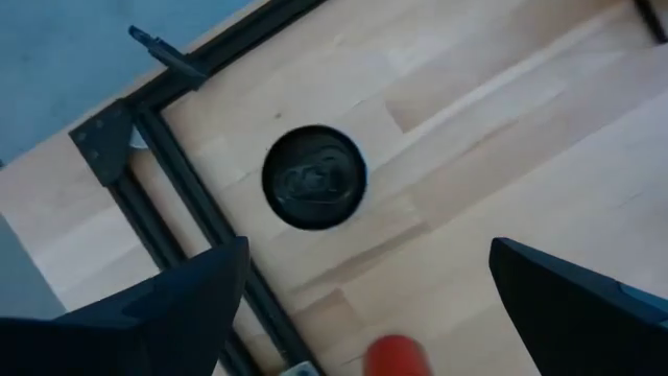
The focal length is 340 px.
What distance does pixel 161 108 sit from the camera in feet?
1.058

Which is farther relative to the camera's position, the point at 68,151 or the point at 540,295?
the point at 68,151

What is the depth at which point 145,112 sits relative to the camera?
312 millimetres

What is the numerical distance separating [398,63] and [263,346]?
30.6 centimetres

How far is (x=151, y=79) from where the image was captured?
1.056 ft

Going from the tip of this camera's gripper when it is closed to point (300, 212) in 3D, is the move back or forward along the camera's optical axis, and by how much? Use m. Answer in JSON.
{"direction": "forward", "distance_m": 0.069}

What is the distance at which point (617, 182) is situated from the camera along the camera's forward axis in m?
0.319

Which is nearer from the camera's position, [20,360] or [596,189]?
[20,360]

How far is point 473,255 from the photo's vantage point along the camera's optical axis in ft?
1.077

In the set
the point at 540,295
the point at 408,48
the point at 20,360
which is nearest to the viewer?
the point at 20,360

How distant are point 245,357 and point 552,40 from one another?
0.423m

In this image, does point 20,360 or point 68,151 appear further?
point 68,151

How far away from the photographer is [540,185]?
0.322 meters

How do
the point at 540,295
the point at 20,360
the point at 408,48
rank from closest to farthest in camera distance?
1. the point at 20,360
2. the point at 540,295
3. the point at 408,48

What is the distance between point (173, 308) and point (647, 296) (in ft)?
0.309

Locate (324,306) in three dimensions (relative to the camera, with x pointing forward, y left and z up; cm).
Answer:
(33.7, 1.3, -11.5)

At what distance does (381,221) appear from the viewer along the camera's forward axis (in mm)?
330

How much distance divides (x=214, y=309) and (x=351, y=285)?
26.3cm

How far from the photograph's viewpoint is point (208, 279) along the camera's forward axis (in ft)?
0.260

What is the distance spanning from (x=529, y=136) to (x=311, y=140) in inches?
9.59

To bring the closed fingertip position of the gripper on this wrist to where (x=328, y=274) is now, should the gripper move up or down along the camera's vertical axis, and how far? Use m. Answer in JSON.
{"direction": "down", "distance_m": 0.063}

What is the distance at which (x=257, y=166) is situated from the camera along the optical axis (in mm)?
330

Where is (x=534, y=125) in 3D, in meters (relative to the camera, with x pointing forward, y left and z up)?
(0.319, -0.188, 0.062)

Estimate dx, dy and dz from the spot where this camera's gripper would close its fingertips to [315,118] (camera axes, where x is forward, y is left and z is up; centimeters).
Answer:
(21.6, 3.1, 8.9)

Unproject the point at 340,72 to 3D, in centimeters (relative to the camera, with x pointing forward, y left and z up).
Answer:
(32.2, -0.3, 11.3)

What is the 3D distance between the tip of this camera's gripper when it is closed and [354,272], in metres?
0.232
